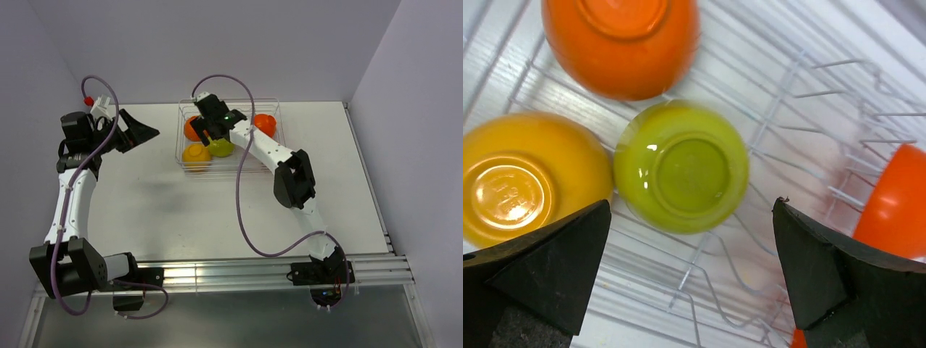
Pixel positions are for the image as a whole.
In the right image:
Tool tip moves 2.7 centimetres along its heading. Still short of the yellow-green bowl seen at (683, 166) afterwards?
Yes
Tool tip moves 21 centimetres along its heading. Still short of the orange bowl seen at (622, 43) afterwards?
No
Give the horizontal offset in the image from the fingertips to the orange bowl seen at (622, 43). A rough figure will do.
4 centimetres to the left
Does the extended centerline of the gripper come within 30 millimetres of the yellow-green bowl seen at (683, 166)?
Yes
